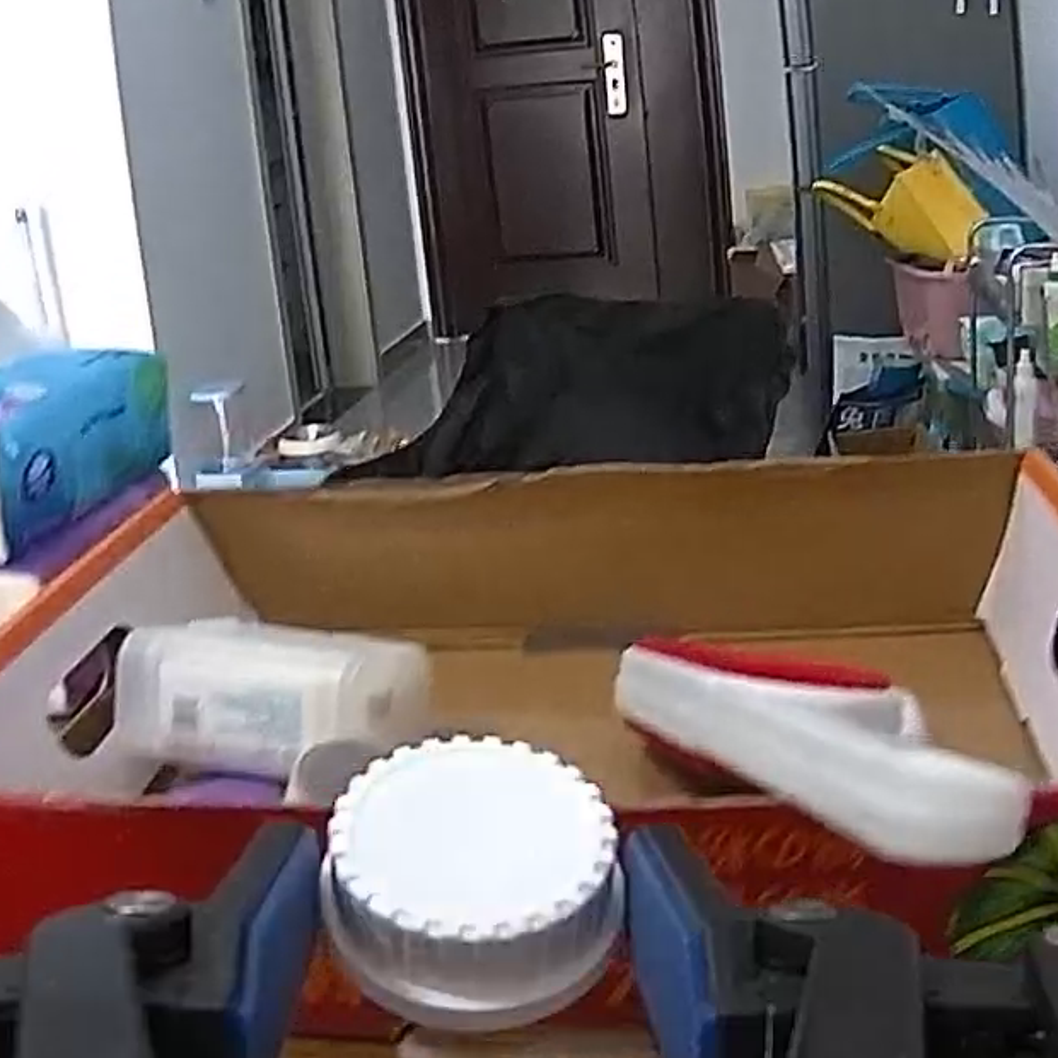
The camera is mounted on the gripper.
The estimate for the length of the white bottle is 3.8 inches.
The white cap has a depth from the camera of 5.4 inches.
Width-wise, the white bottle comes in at 1.7 inches.
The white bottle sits 14.3 inches from the camera.
